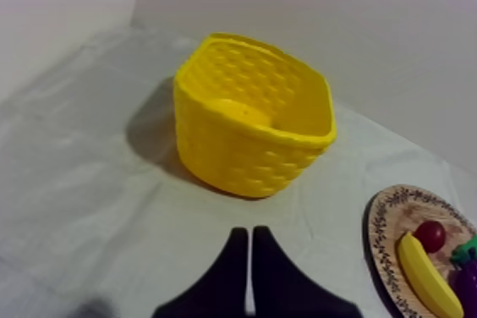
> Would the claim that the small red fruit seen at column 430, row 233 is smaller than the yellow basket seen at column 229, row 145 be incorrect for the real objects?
no
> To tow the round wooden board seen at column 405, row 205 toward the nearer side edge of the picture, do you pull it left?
no
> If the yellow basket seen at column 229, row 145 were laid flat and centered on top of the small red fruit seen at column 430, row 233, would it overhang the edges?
yes
